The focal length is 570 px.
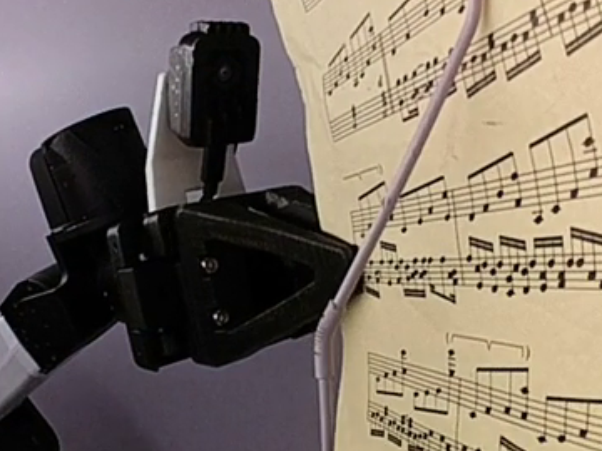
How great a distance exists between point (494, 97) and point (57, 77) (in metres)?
0.598

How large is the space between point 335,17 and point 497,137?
8.0cm

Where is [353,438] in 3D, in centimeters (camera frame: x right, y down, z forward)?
(1.8, 7.1, 18.2)

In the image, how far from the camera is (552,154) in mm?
102

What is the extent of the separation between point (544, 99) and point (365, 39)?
71mm

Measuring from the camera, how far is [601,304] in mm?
93

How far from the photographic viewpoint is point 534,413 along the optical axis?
0.359 feet

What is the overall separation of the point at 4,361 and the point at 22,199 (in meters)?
0.290

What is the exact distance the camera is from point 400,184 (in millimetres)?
146

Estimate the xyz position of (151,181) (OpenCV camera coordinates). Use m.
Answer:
(-0.066, -0.020, 0.245)

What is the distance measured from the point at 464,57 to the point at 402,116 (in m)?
0.030

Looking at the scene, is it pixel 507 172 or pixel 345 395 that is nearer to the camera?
pixel 507 172

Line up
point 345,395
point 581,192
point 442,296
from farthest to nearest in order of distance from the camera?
point 345,395 → point 442,296 → point 581,192

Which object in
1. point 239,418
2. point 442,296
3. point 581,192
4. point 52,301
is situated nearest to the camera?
point 581,192

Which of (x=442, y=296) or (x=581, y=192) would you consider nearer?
(x=581, y=192)

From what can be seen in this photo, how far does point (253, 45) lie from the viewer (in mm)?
241

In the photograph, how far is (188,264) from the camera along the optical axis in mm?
227

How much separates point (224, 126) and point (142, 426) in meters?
0.568

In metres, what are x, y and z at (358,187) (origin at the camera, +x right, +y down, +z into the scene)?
(0.018, -0.012, 0.176)

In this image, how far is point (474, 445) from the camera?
128 millimetres

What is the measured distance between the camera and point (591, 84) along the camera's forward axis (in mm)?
90

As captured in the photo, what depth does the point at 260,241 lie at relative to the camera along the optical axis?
20.4 centimetres

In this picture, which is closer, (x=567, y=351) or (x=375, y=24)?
(x=567, y=351)
